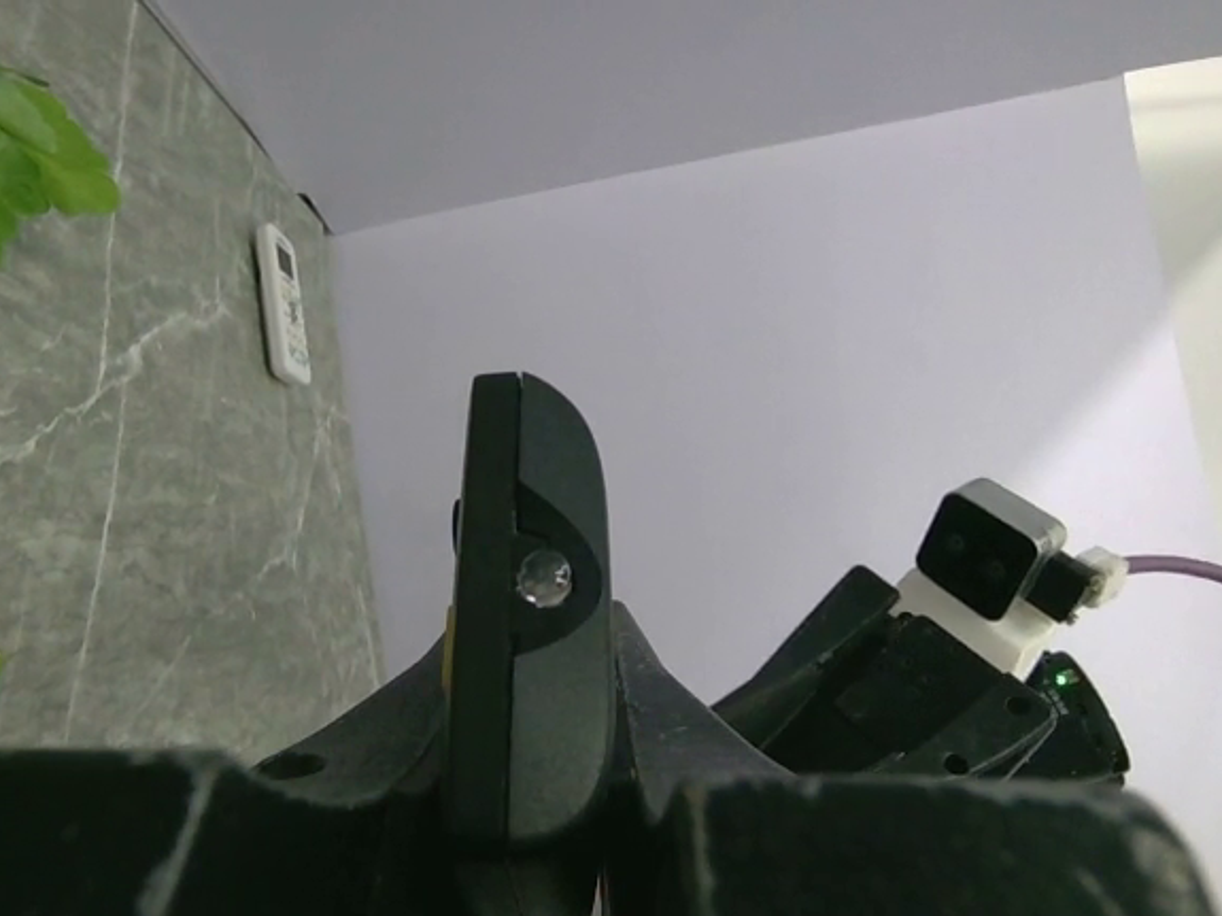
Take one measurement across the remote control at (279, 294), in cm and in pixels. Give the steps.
Real span ≈ 13.3 cm
Edges: (271, 225), (291, 381)
Apparent span = sqrt((291 - 271)^2 + (381 - 225)^2) = 157 px
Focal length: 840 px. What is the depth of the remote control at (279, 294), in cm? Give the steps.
Distance = focal length * real span / apparent span = 840 * 13.3 / 157 = 71.2 cm
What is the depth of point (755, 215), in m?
0.91
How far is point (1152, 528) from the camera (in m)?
0.84
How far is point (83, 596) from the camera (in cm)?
40.4
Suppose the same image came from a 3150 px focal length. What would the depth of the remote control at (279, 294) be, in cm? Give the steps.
Distance = focal length * real span / apparent span = 3150 * 13.3 / 157 = 266.8 cm
